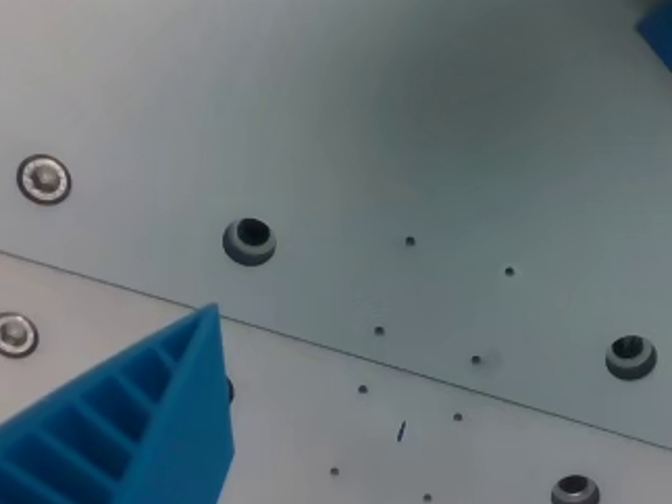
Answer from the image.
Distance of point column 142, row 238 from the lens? 43.8 cm
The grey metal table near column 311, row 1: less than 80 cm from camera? yes
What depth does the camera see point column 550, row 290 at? 43.4 cm
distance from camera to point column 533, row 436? 46.1 cm
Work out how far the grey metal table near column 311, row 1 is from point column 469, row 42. 5.1 cm
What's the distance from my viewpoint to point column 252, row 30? 40.1 cm
